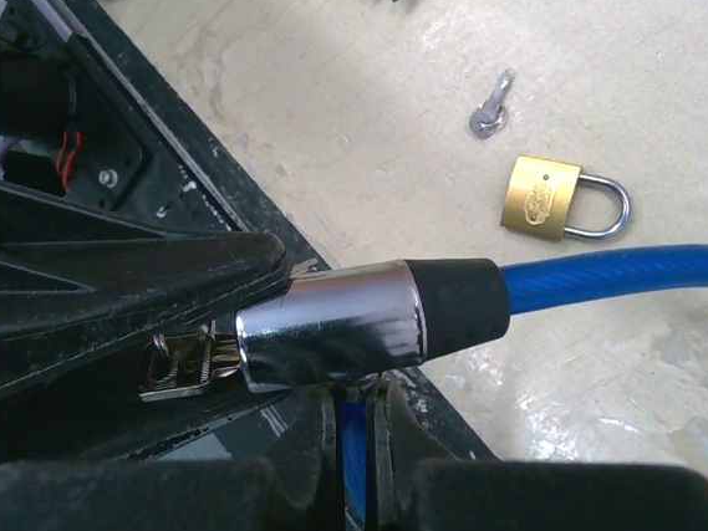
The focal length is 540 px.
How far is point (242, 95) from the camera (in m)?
0.351
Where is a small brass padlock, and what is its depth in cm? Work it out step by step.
Position in the image: (544, 180)
Opposite edges: (508, 191), (628, 215)
Size in pixels = √((628 - 508)² + (215 - 191)²) = 122 px
Real size ≈ 5.7 cm
Distance = focal length × real size / size in pixels = 540 × 5.7 / 122 = 25.2 cm
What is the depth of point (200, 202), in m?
0.371
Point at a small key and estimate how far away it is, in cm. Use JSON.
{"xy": [489, 115], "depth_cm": 27.8}
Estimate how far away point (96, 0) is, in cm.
40.4
